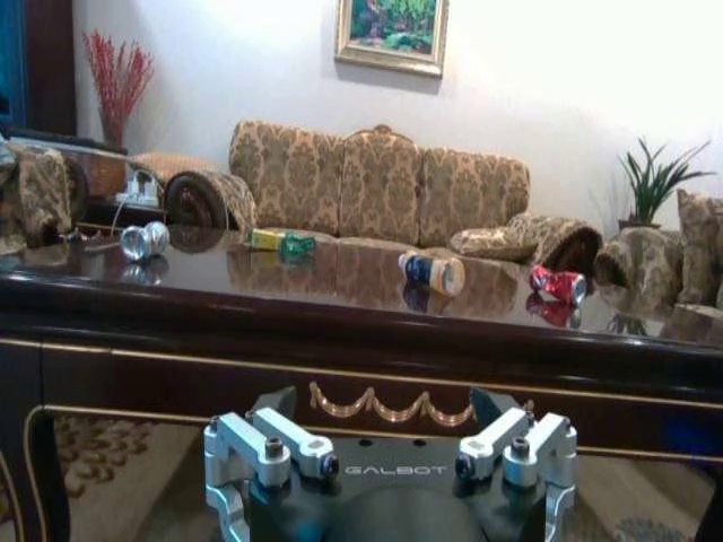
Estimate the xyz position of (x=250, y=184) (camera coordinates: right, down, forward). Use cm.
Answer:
(-75.5, -45.7, 240.4)

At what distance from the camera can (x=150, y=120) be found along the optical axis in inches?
104.14

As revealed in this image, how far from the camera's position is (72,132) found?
8.422ft

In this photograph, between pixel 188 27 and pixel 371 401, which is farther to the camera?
pixel 188 27

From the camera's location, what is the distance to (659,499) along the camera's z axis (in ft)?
3.895

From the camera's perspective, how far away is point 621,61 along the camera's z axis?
2786mm

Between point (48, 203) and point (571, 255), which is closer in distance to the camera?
point (48, 203)

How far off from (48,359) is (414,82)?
2562mm

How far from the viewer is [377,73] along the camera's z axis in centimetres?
270.9

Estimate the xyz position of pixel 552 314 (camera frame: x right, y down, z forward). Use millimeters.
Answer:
(414, 62, 802)

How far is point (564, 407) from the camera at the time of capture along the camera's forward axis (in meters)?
0.748

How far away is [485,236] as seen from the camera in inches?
82.98

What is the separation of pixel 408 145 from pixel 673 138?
2184 millimetres

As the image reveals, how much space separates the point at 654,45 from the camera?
278.7 cm

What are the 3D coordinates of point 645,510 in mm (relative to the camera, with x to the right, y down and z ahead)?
(888, 556, 1148)

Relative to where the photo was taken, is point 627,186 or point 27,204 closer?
point 27,204

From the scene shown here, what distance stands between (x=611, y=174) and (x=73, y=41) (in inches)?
159.36

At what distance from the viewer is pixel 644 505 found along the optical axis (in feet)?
3.815

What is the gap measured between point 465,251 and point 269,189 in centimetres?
129.3

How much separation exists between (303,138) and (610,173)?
2402 mm

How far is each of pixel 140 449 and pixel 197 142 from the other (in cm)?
198.2

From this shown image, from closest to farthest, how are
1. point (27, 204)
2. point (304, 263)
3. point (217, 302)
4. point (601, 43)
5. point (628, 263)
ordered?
point (217, 302), point (304, 263), point (27, 204), point (628, 263), point (601, 43)

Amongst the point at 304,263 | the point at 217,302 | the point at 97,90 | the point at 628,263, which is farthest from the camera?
the point at 97,90
